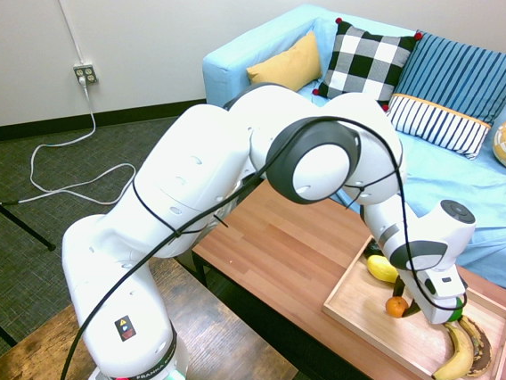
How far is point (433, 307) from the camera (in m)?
0.739
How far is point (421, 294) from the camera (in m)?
0.776
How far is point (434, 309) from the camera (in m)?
0.732
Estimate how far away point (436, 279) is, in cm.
71.6
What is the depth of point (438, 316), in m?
0.724
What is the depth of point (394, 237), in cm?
67.0
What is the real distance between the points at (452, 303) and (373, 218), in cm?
23.3
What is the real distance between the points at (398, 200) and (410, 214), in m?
0.043
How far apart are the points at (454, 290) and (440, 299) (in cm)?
3.4
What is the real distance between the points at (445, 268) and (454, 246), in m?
0.069
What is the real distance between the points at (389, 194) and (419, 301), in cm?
40.1
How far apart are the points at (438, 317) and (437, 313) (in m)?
0.011
